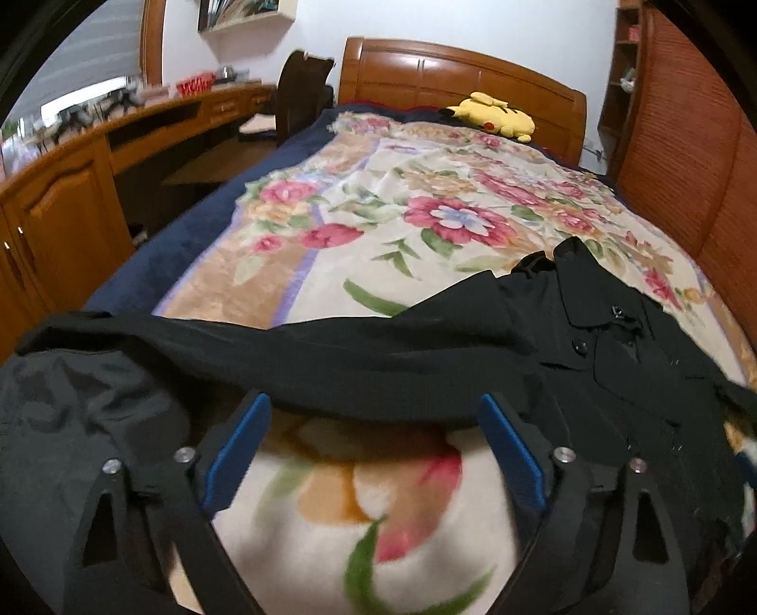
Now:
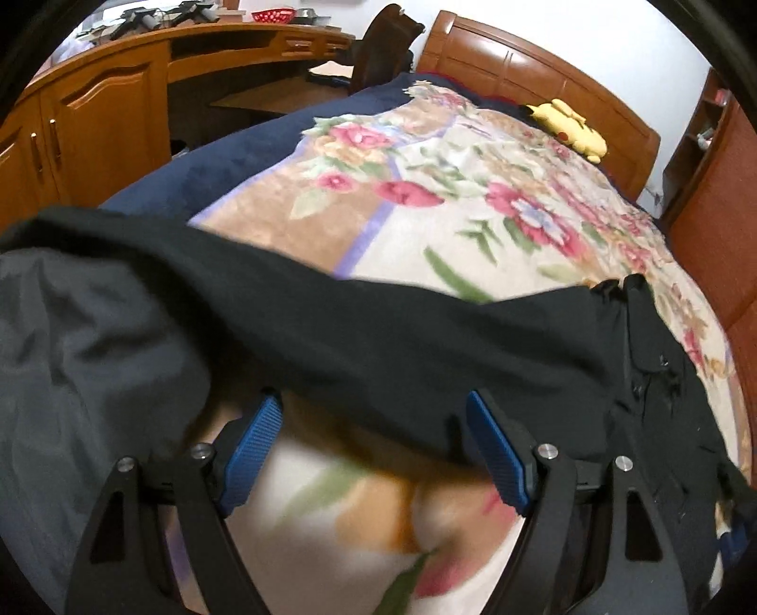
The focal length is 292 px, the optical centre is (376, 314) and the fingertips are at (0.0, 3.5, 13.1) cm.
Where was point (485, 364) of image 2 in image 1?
[399, 364]
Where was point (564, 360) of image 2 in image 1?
[472, 342]
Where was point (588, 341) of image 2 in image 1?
[487, 320]
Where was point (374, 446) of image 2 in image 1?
[318, 442]
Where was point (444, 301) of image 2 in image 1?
[357, 323]
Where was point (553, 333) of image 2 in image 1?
[449, 322]
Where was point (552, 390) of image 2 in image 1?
[464, 371]
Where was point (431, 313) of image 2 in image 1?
[343, 336]
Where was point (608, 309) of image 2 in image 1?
[533, 283]
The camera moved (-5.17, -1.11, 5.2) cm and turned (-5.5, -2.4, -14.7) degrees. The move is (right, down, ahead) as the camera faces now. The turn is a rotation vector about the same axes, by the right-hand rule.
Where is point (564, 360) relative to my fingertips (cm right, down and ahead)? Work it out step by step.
Same point in image 1: (472, 342)
Lens distortion: too large to triangulate
Estimated depth: about 15.9 cm
Right of the camera: about 12.2 cm
Down from the camera: about 3.0 cm
Offset = (right, down, depth) - fingertips = (12.2, 3.0, 15.9) - (0.0, 3.5, 13.1) = (12.2, -0.5, 2.8) cm
Between the fingers? no
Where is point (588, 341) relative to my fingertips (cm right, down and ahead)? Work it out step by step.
Same point in image 1: (487, 320)
Lens distortion: too large to triangulate
Estimated depth: about 16.2 cm
Right of the camera: about 14.6 cm
Down from the camera: about 1.9 cm
Offset = (right, down, depth) - fingertips = (14.6, 1.9, 16.2) - (0.0, 3.5, 13.1) = (14.6, -1.6, 3.1) cm
Between the fingers? no
